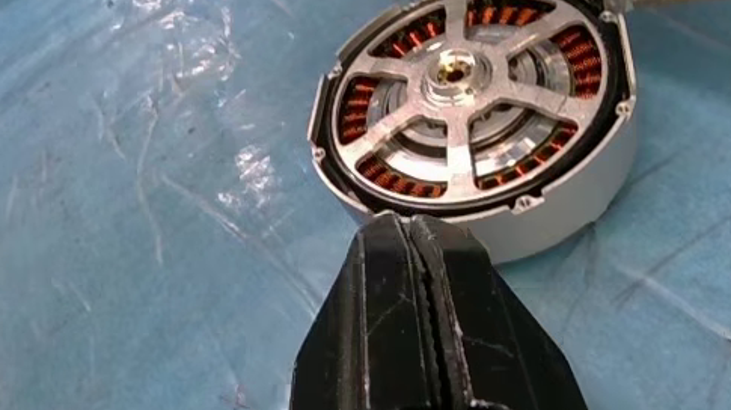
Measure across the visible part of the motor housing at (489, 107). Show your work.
True size ≈ 9.3 cm
Edge pixels: (339, 53), (634, 159)
Size in the image = √((634 − 339)² + (159 − 53)²) = 313 px
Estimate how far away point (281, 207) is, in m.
0.22
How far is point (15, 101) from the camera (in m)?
0.36
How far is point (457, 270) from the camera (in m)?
0.08
